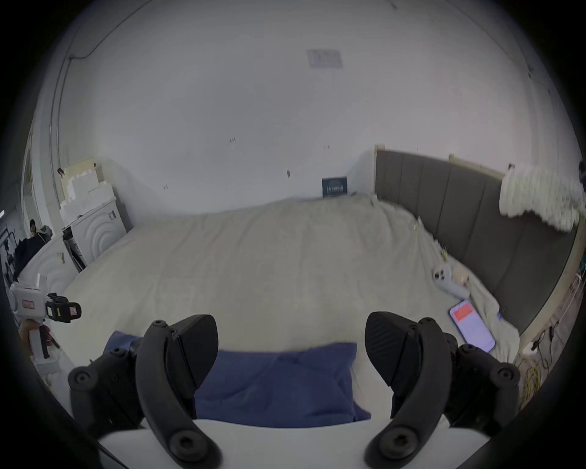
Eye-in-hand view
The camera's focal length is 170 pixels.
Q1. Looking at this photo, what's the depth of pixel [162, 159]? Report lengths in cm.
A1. 100.6 centimeters.

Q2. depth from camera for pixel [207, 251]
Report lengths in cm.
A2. 67.3 centimeters.

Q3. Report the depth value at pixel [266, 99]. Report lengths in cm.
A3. 87.9 centimeters.

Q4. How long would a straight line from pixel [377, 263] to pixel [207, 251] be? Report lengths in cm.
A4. 64.7 centimeters.

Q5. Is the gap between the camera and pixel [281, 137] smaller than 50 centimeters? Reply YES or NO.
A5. NO.

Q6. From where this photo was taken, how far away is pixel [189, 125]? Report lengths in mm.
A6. 913 millimeters.

